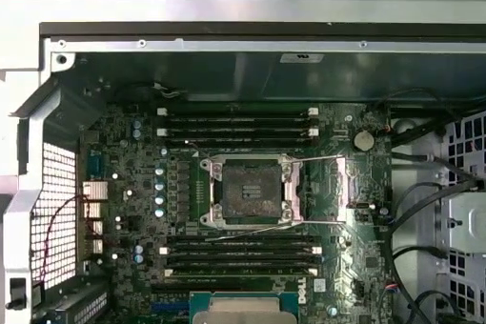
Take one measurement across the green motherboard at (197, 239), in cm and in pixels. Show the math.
True size ≈ 28.8 cm
Opposite edges: (85, 240), (376, 238)
Size in the image = √((376 - 85)² + (240 - 238)²) = 291 px
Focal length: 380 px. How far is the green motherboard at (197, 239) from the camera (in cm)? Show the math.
Depth = focal length × true size / size in the image = 380 × 28.8 / 291 = 37.6 cm
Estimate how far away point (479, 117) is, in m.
0.342
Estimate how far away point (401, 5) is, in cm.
40.9
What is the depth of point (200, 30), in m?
0.232
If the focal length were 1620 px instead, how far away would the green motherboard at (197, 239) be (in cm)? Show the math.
Depth = focal length × true size / size in the image = 1620 × 28.8 / 291 = 160.3 cm
